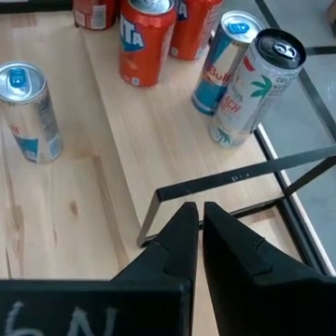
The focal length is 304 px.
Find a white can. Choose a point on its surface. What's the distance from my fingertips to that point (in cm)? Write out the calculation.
Where the fingertips would meet: pixel (204, 217), depth ~ 10.9 cm
White can: pixel (257, 89), depth ~ 31.1 cm
Forward = object depth - fingertip depth = 31.1 - 10.9 = 20.2 cm
Right of the fingertips ~ 7.4 cm
Down from the fingertips ~ -9.7 cm
Distance = sqrt(forward**2 + right**2 + down**2) = sqrt(20.2**2 + 7.4**2 + (-9.7)**2) = 23.6 cm
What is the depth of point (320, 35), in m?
1.99
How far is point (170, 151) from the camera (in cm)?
40.0
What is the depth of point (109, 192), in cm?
40.6
